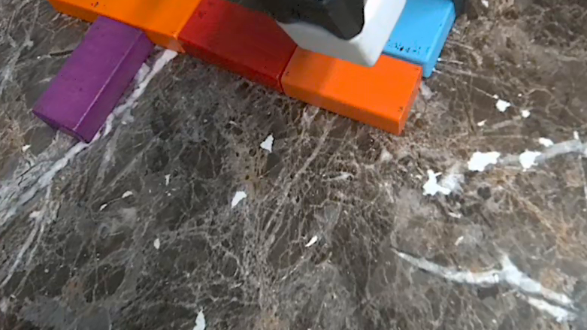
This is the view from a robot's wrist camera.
the purple block broader than 0.022 metres
Return a boolean.

true

Along its longest axis, how long is the purple block, in meters?

0.060 metres

